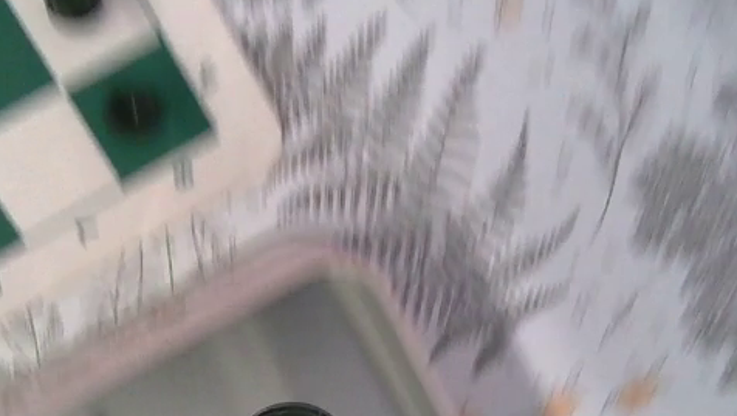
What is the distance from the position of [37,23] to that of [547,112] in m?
0.178

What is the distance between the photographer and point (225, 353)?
22.8cm

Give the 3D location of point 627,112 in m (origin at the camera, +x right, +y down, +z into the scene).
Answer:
(0.095, -0.035, 0.265)

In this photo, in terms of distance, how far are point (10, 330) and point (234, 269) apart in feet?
0.260

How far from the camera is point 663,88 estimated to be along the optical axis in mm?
268

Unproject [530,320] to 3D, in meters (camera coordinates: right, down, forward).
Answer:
(0.062, 0.044, 0.263)

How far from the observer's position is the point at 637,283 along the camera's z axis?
274 mm

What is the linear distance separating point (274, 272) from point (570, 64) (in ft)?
0.431

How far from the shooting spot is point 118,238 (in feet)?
0.711

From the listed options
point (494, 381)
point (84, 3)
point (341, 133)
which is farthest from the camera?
point (494, 381)

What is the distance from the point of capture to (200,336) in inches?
8.88

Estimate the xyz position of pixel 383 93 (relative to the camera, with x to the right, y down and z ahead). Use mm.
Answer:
(4, -39, 238)

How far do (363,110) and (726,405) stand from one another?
0.201 meters

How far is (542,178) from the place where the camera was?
0.258 meters

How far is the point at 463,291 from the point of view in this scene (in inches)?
10.02

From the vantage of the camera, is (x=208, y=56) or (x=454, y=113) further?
(x=454, y=113)

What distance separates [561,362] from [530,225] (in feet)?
0.189

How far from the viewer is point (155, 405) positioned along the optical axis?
0.731ft

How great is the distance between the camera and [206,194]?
22.4 cm

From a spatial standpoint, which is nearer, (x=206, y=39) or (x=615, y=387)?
(x=206, y=39)

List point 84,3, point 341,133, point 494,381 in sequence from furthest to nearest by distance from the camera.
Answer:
point 494,381, point 341,133, point 84,3

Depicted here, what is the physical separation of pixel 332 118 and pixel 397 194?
3.6 cm

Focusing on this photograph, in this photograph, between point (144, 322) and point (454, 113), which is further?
point (454, 113)
